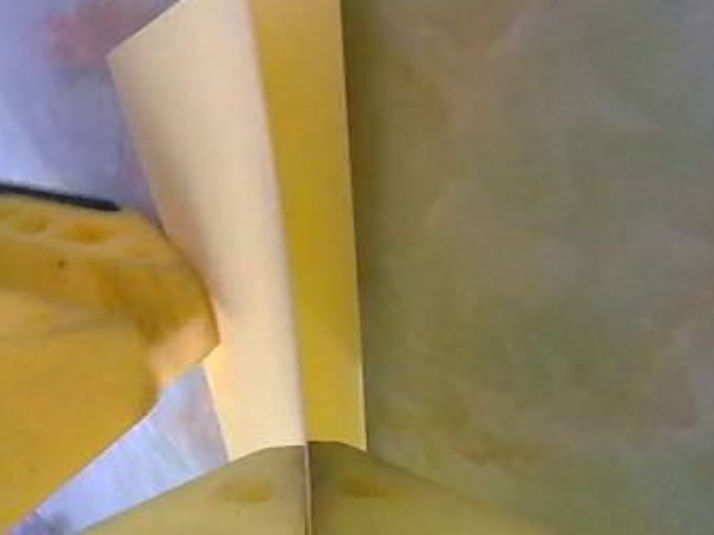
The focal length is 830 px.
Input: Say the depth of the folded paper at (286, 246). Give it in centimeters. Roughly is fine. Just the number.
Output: 11
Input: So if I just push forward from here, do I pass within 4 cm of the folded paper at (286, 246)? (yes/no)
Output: yes
